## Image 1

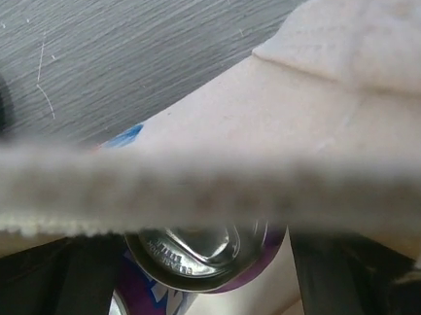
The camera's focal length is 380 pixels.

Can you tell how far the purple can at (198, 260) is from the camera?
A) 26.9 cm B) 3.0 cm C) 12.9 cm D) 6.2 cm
C) 12.9 cm
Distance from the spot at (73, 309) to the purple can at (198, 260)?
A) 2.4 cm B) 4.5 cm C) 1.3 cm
B) 4.5 cm
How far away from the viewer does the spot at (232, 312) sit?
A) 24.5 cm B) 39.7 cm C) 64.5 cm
A) 24.5 cm
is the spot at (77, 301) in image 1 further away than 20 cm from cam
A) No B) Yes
A) No
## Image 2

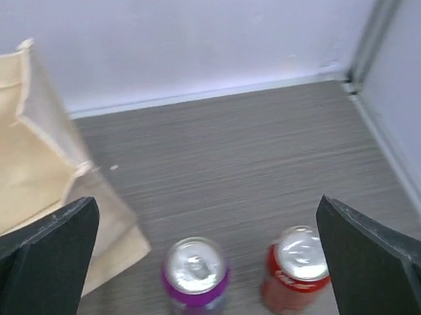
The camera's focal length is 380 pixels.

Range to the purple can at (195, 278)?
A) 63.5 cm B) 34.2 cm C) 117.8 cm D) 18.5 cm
B) 34.2 cm
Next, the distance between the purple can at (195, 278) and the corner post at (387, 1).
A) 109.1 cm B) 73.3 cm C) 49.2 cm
C) 49.2 cm
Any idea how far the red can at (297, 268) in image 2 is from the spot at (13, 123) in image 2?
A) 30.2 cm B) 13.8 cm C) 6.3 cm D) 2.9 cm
A) 30.2 cm
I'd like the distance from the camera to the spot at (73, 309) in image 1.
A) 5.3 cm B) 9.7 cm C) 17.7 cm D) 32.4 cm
B) 9.7 cm
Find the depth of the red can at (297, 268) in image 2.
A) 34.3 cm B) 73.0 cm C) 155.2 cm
A) 34.3 cm
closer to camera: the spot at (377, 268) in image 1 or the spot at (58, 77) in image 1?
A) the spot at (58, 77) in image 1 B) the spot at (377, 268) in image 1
B) the spot at (377, 268) in image 1
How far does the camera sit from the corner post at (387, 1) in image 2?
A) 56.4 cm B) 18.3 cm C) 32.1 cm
A) 56.4 cm
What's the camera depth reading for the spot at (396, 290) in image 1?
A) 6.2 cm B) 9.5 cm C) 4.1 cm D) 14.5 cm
A) 6.2 cm
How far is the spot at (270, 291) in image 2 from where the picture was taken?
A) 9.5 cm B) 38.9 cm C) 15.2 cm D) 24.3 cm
B) 38.9 cm
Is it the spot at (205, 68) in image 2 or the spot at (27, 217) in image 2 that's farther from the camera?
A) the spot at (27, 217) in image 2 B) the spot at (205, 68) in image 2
B) the spot at (205, 68) in image 2
